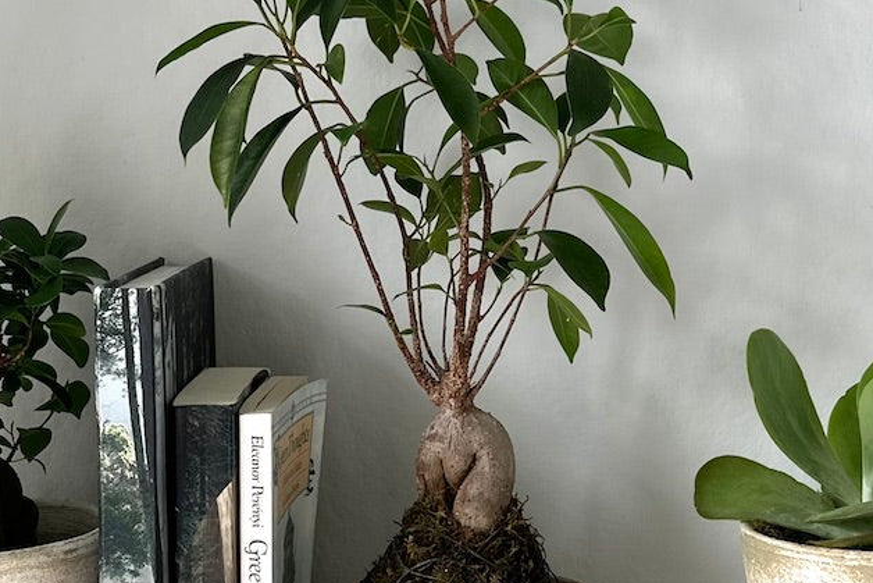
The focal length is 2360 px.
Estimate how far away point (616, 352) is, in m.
1.266
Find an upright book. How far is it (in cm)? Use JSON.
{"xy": [139, 529], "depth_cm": 107.9}
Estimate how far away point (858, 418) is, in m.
1.171
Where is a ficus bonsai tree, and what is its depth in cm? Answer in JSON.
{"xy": [439, 144], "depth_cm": 124.8}
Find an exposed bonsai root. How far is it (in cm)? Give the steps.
Position in the image: (462, 579)
Opposite edges: (364, 578), (553, 580)
Apparent size = sqrt((553 - 364)^2 + (580 - 578)^2) = 189 px
Real size ≈ 9.0 cm
Distance = focal length * real size / apparent size = 2360 * 9.0 / 189 = 112.4 cm
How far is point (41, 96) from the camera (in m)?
1.269
